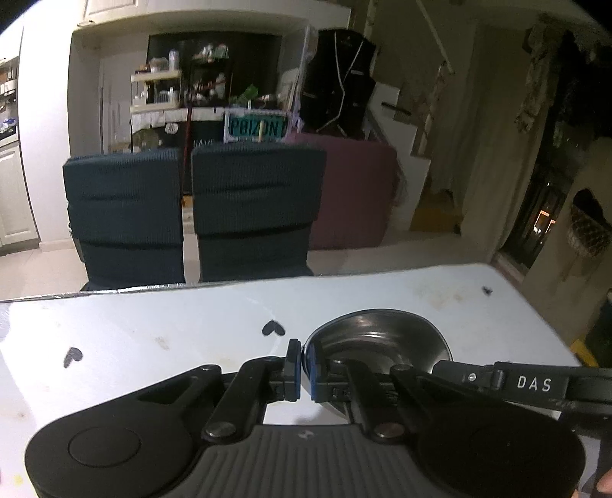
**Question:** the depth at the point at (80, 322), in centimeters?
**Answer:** It's about 29.4 centimeters away.

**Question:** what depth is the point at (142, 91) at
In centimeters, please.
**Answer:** About 128.7 centimeters.

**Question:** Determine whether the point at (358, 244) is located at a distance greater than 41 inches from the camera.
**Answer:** yes

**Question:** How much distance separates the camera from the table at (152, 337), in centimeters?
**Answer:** Its depth is about 30.9 centimeters.

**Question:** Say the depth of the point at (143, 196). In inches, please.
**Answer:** The depth is 23.8 inches.

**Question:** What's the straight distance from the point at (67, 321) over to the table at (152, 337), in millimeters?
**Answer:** Straight line: 148 millimeters.

